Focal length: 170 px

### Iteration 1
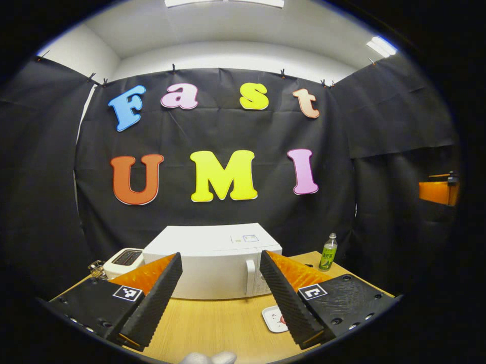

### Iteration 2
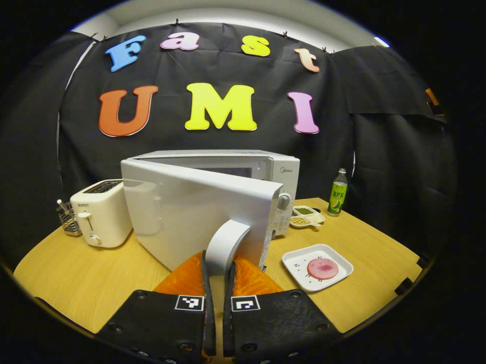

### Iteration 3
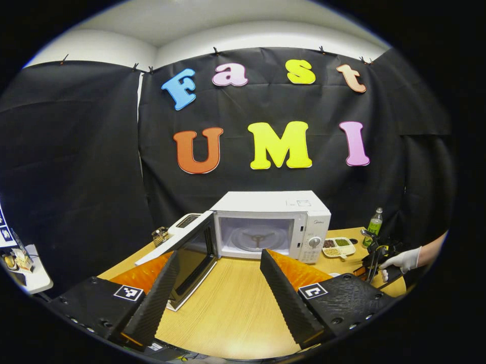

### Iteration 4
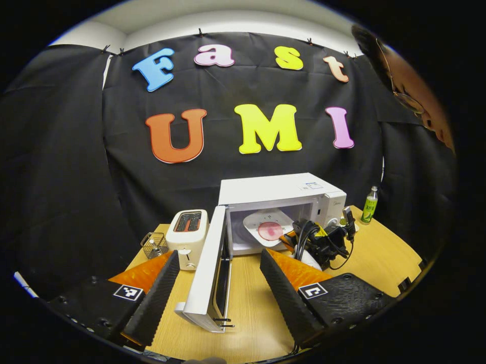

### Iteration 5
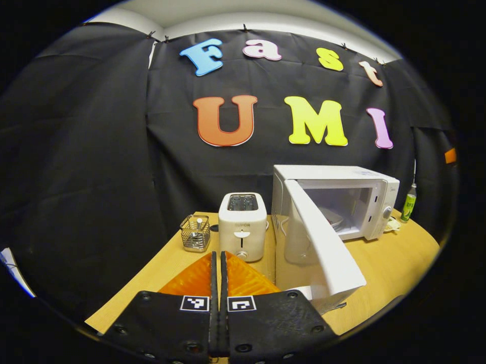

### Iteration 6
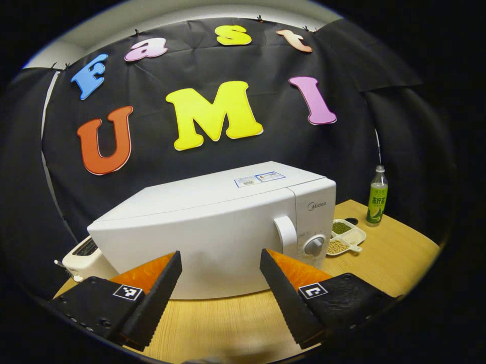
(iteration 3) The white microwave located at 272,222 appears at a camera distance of 678 mm.
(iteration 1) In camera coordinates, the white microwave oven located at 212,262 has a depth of 362 mm.
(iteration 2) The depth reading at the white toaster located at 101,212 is 249 mm.
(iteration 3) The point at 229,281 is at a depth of 440 mm.
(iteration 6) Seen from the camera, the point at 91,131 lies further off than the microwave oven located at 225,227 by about 240 mm.
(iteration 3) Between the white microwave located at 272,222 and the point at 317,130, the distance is 611 mm.
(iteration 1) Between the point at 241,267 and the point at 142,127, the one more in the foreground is the point at 241,267.
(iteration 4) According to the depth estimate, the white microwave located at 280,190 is 507 mm from the camera.
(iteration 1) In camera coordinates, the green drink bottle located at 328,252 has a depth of 515 mm.
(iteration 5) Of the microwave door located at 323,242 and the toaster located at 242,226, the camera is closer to the microwave door.
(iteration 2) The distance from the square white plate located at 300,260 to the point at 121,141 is 821 mm.
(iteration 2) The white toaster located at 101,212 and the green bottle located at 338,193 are 712 mm apart.
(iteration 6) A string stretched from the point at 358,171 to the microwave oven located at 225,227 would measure 752 mm.
